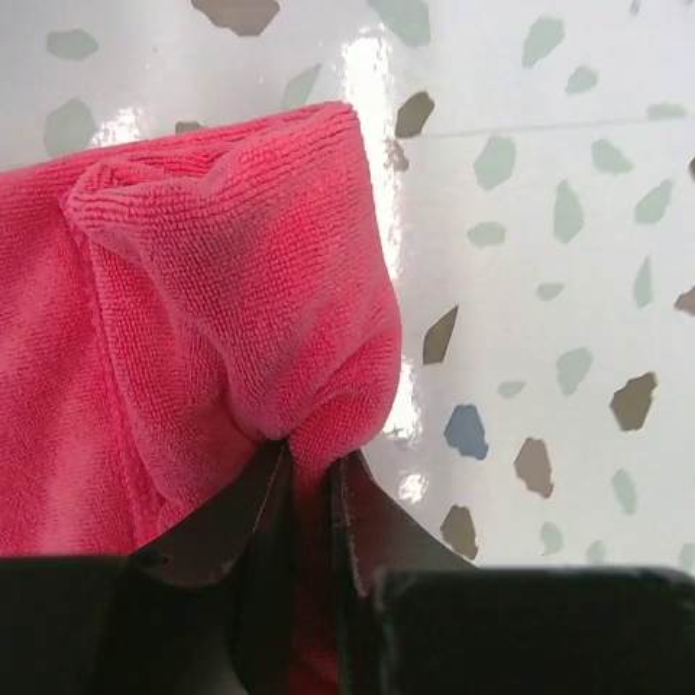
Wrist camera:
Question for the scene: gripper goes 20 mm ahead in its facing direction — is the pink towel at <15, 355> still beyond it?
Nope
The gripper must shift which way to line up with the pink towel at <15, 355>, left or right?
left
